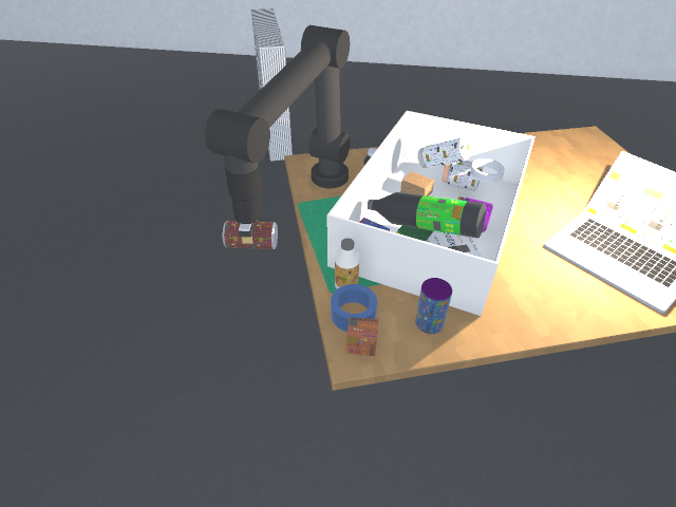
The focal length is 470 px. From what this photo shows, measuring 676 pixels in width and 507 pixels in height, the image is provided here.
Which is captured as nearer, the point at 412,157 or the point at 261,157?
the point at 261,157

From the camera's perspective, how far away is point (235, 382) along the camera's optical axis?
176.6 cm

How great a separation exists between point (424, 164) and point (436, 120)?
6.14 inches

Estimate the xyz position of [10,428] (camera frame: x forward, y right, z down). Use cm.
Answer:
(162.8, -113.6, 60.5)

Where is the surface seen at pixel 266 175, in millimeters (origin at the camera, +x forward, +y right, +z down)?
(2789, -423, -460)

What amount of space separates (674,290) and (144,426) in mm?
1657

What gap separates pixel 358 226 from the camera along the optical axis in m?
1.093

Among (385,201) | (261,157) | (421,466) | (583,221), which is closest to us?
(261,157)

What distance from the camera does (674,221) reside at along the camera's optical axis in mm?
1244

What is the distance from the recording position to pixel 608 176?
134.2cm

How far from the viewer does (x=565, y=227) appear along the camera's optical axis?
4.377ft

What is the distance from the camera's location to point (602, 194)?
4.436 feet

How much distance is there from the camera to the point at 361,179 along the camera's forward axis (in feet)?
4.141

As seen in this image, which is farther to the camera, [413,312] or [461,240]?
[461,240]

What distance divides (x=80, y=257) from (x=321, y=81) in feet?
5.343

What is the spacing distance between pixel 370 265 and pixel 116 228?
5.781 feet

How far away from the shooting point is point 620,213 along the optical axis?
1323mm

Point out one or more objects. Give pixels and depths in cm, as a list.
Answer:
- jar (461,175): 143.3 cm
- bottle (346,264): 109.4 cm
- box (361,336): 98.9 cm
